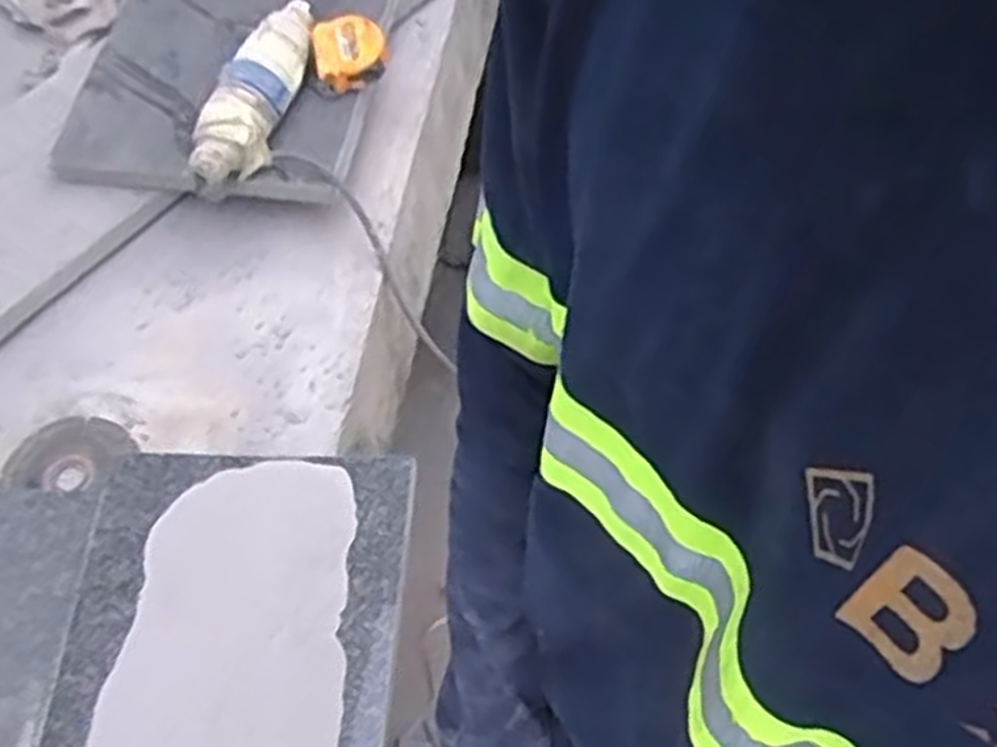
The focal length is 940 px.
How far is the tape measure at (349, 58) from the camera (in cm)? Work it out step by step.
Endpoints: (349, 13), (349, 92)
True size ≈ 6.6 cm
Apparent size = 92 - 13 = 79 px
Distance = focal length × true size / apparent size = 940 × 6.6 / 79 = 78.5 cm
